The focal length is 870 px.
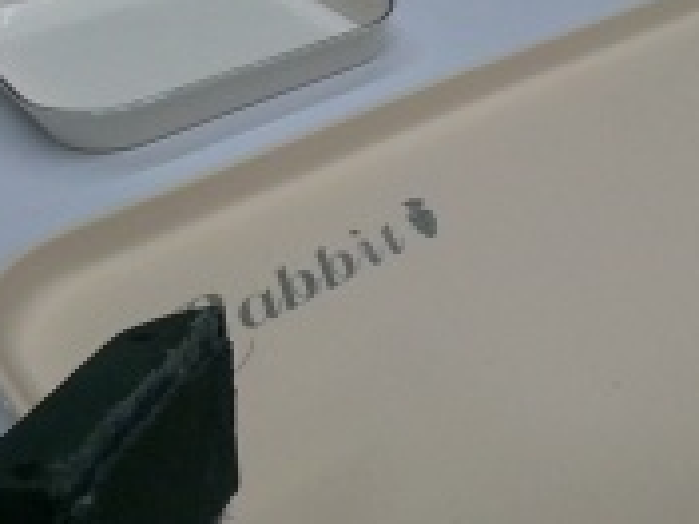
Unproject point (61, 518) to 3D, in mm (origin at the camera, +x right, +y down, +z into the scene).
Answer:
(-21, 19, 66)

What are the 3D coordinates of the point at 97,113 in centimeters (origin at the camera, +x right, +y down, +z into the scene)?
(-8.3, -5.0, 30.9)

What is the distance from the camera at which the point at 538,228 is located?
0.27 meters

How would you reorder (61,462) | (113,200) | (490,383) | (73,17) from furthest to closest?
(73,17) → (113,200) → (490,383) → (61,462)

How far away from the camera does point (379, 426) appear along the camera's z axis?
212 millimetres

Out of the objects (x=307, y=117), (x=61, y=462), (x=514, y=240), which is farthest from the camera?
(x=307, y=117)

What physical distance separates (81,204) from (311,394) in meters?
0.12

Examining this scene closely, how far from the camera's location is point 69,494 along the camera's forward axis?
6.7 centimetres

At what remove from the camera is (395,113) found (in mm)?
309

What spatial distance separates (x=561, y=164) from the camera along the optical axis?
0.967 feet

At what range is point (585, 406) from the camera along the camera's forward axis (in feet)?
0.69

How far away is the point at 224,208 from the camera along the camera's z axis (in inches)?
11.08

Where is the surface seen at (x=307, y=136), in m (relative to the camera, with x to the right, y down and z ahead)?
(-0.012, -0.041, 0.293)

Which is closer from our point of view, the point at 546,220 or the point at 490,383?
the point at 490,383

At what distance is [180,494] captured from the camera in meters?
0.08

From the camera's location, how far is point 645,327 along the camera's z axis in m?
0.23

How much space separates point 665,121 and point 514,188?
7.6 cm

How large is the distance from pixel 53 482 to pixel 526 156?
0.831 ft

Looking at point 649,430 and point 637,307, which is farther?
point 637,307

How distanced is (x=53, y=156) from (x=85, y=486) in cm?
27.3

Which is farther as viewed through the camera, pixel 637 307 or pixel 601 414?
pixel 637 307

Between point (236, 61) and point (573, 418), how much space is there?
0.23 m

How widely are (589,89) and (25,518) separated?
0.30 m
